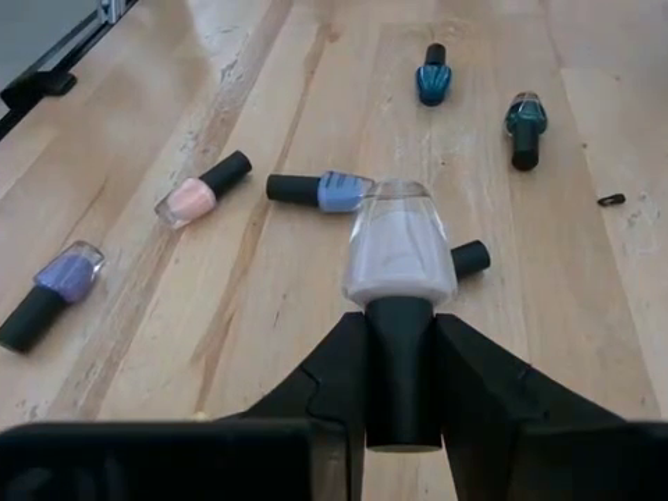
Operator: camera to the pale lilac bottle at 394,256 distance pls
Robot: 10.3cm
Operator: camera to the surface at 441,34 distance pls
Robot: 38.4cm
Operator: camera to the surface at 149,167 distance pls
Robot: 31.1cm
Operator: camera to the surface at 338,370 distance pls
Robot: 7.4cm
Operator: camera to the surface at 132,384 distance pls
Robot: 20.8cm
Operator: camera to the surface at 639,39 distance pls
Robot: 34.3cm
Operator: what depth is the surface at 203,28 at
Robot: 44.7cm
